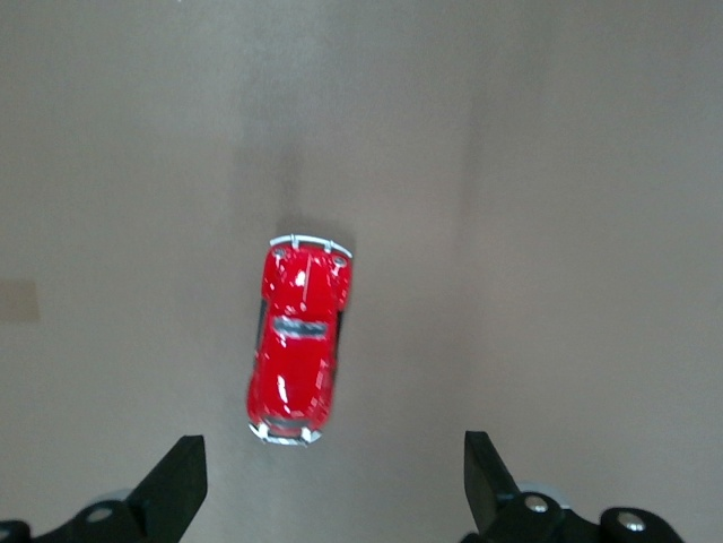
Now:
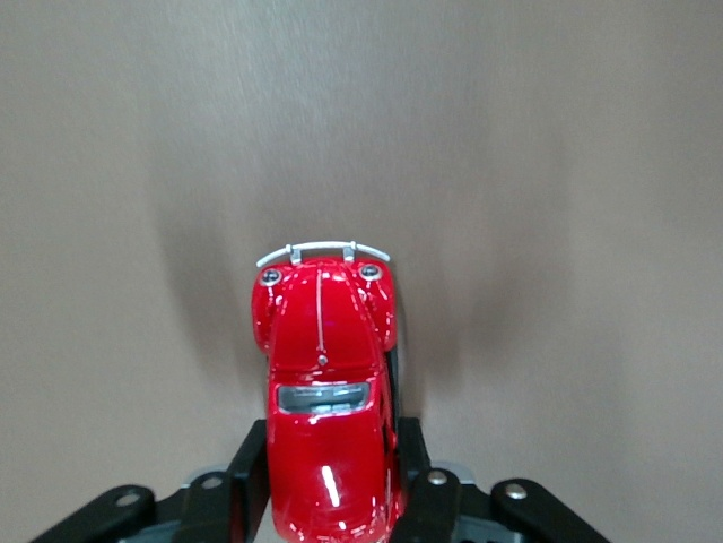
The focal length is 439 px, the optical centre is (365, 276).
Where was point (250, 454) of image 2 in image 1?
on the gripper
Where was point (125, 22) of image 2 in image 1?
[225, 425]
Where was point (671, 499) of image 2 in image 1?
out of view
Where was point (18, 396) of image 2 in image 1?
out of view
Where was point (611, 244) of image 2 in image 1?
out of view
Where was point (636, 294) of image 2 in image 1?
out of view
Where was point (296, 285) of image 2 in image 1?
moved
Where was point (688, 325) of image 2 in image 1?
out of view
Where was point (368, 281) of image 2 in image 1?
moved
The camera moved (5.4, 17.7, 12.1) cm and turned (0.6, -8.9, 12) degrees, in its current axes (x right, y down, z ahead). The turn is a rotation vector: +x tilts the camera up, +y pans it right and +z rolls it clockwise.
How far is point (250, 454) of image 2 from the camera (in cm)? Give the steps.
Same point in image 1: it moves with the camera, so can't triangulate
Estimated depth ≈ 13.5 cm
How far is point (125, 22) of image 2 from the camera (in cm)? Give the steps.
Same point in image 1: (225, 425)
Lens distortion: small
Without the rotation = (225, 425) rotated by (-0.6, 8.9, -12) degrees = (329, 444)
Disparity in y = 444 - 22 = 422 px
Pixels from centre = 444 - 276 = 168 px
Depth = (focal length · move down - pixels from centre · move ahead) / disparity = (439 · 17.7 - 168 · 12.1) / 422 = (7770.3 - 2032.8) / 422 = 5737.5 / 422 = 13.6 cm
